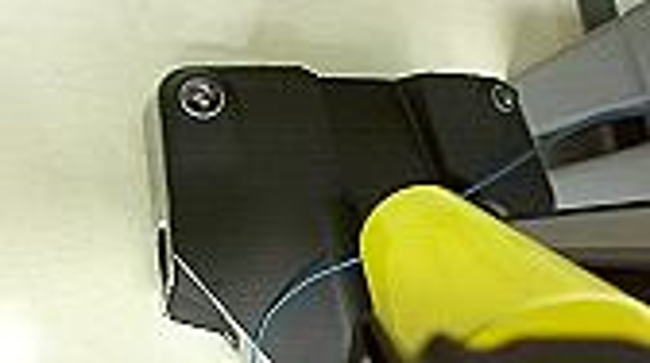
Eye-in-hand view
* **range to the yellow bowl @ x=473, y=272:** 17.8 centimeters
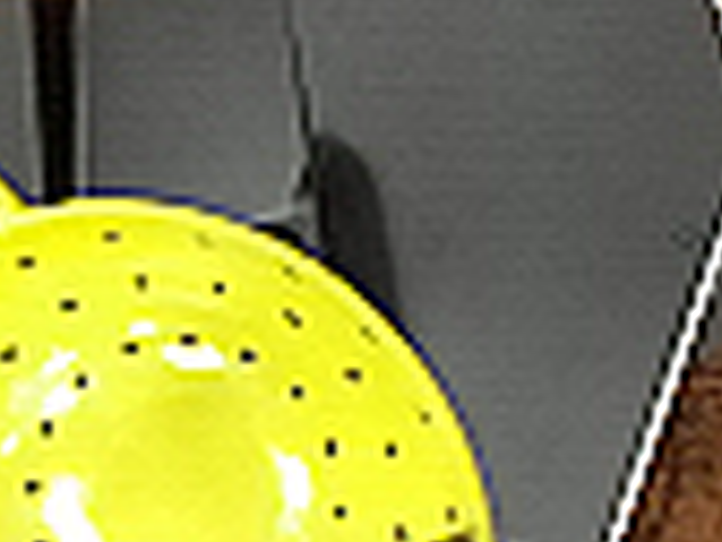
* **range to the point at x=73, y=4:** 56.3 centimeters
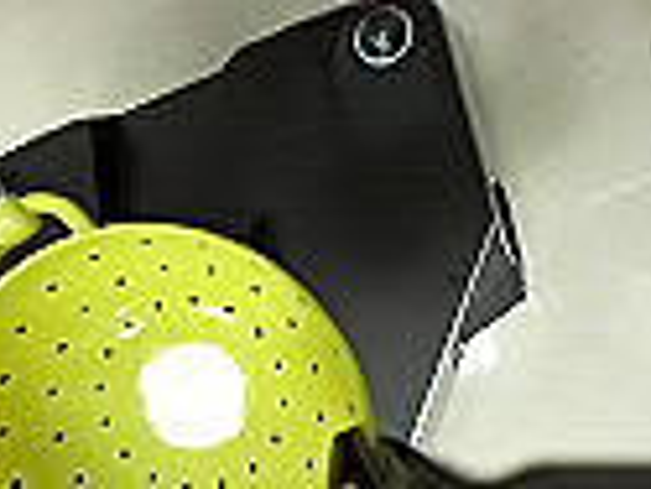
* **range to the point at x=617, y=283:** 65.8 centimeters
